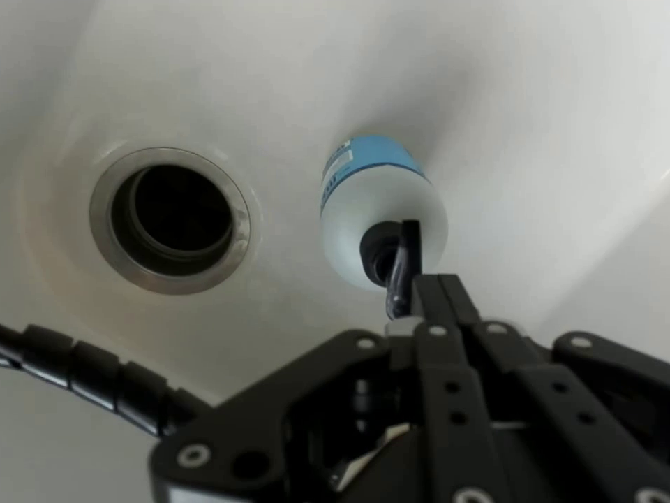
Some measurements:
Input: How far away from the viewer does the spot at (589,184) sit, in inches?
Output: 14.5 in
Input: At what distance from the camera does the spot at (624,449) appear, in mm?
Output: 78 mm
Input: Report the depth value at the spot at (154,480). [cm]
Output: 8.0 cm
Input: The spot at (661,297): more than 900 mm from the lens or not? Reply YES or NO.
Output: NO
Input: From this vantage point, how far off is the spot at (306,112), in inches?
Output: 13.5 in
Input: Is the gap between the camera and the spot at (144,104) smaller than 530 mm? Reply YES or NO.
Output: YES
